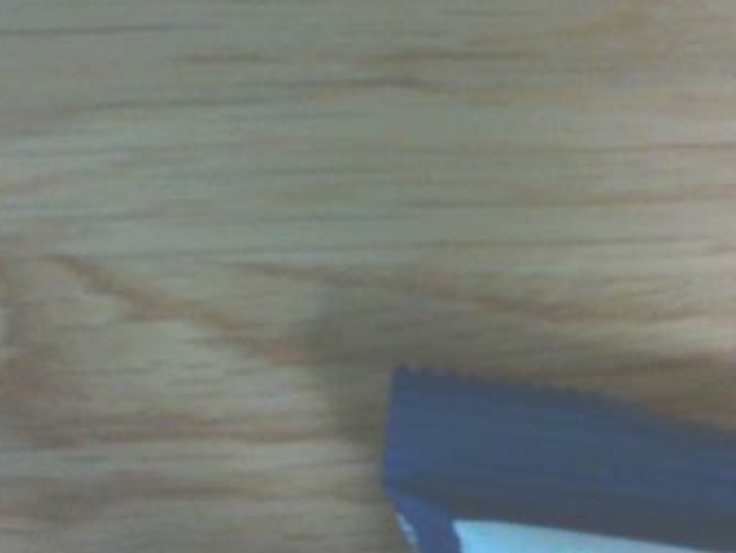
1. How far is it from the point at (402, 158) over to the point at (392, 221) in cm? Reply in plain English.
About 0.7 centimeters.
2. Where along the depth axis is the point at (376, 274), counting from the camera in cm? Reply in plain English.
15.0 centimeters.
3. Give the 3D distance separating the point at (507, 396) and the point at (22, 79). Measure in cm. Reply in plain English.
approx 6.3 centimeters
4. Say how far the point at (169, 471) is from the point at (376, 274). Measure in cm. Reply in plain English.
It's about 3.2 centimeters.
